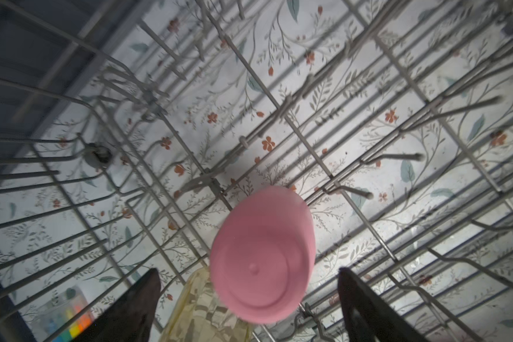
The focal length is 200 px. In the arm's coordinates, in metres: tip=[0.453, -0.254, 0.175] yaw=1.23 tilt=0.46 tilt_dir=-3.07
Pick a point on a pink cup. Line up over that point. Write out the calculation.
Pink cup: at (264, 246)
Going straight down, the gripper lands at: (253, 260)
Error right in the image: about 0.006 m
Error up in the image: about 0.009 m
Image right, in the arm's axes = (cos(yaw), sin(yaw)) = (cos(1.23), sin(1.23)) = (0.334, 0.942)
Image up, in the arm's axes = (-sin(yaw), cos(yaw)) = (-0.942, 0.334)
Move = error right * image right + error up * image up = 0.006 * (0.334, 0.942) + 0.009 * (-0.942, 0.334) = (-0.006, 0.009) m
Target = tip + move = (0.453, -0.254) + (-0.006, 0.009) = (0.447, -0.245) m
Distance to move = sqrt((-0.006)^2 + 0.009^2) = 0.011 m
Lined up already (within 0.02 m)? 0.011 < 0.02, so yes
